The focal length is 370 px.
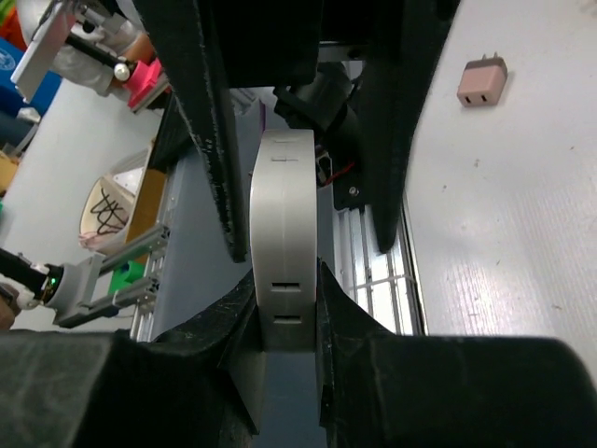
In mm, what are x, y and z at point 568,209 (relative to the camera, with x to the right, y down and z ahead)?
(229, -11, 316)

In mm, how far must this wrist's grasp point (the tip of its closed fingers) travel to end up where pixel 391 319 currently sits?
262

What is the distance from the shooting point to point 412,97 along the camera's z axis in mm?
112

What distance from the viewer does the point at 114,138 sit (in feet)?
7.887

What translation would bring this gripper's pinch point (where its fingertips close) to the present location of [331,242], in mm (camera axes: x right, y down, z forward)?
(39, 7, 325)

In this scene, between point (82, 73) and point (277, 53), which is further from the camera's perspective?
point (82, 73)

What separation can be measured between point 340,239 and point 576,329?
0.258 m

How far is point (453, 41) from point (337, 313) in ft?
1.673

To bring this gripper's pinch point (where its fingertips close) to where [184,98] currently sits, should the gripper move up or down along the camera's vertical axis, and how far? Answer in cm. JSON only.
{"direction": "up", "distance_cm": 5.5}

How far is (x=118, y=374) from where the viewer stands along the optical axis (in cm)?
3.2

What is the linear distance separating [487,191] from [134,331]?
2.190ft

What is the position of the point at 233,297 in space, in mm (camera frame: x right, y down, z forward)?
(-20, 21, 102)

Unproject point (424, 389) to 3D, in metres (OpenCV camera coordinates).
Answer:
(0.010, 0.014, 0.030)

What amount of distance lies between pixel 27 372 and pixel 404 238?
40.2 cm

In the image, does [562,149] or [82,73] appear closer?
[562,149]

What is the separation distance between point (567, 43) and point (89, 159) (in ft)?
8.088

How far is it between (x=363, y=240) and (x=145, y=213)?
2.933 feet

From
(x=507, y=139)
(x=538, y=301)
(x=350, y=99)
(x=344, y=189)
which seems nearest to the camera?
(x=538, y=301)

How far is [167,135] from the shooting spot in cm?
95.6

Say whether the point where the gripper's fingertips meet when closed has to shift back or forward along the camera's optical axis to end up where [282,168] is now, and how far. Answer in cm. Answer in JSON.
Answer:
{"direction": "back", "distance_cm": 5.2}

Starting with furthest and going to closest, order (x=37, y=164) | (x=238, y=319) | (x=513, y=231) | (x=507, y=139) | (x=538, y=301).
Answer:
(x=37, y=164), (x=507, y=139), (x=513, y=231), (x=538, y=301), (x=238, y=319)

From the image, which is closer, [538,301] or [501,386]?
[501,386]

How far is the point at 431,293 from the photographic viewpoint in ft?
1.199

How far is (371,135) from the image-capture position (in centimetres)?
13.8

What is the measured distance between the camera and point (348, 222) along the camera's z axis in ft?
1.541

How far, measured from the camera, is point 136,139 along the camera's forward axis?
98.78 inches

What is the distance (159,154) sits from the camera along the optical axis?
94.3cm
